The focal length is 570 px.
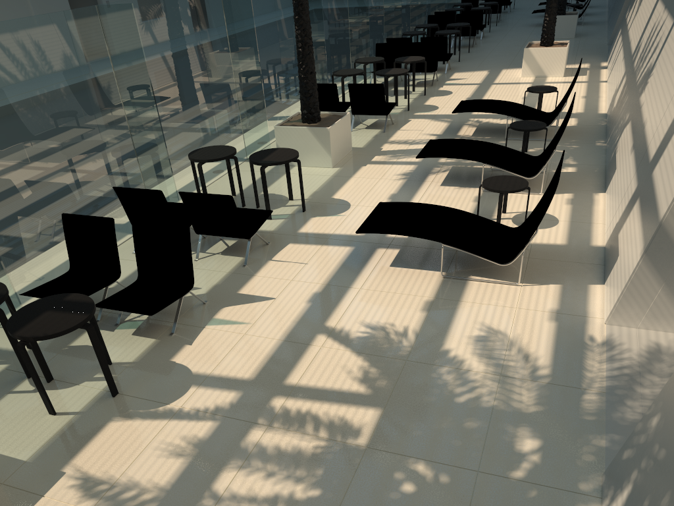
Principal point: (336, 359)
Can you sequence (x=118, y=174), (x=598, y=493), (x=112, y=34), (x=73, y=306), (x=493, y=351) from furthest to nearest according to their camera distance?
1. (x=118, y=174)
2. (x=112, y=34)
3. (x=493, y=351)
4. (x=73, y=306)
5. (x=598, y=493)

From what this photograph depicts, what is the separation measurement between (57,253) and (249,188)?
3384 mm

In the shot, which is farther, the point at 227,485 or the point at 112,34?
the point at 112,34

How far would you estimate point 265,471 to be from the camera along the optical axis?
4161 millimetres

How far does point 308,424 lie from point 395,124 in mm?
8842

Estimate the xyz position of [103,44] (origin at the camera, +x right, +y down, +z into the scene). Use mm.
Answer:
(-2782, -3747, 6823)

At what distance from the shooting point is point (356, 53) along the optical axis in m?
14.0

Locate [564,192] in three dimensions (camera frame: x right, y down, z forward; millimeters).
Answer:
(3187, -2340, 8042)

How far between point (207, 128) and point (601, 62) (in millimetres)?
11573

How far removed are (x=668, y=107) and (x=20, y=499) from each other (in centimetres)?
694

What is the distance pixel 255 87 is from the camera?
9483mm

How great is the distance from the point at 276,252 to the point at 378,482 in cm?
393

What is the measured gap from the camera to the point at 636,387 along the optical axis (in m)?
4.63

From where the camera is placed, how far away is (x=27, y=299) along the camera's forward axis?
21.0ft

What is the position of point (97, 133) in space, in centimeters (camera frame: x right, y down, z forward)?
(-290, -275, 697)

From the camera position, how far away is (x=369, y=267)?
6.63m

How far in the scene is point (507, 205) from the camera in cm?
780

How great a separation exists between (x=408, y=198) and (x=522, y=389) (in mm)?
4417

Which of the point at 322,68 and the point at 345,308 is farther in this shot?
the point at 322,68

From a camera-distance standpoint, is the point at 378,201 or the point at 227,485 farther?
the point at 378,201

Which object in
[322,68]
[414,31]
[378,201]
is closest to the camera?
[378,201]

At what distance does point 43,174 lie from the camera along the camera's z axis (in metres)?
6.34

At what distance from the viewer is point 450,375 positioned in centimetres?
491
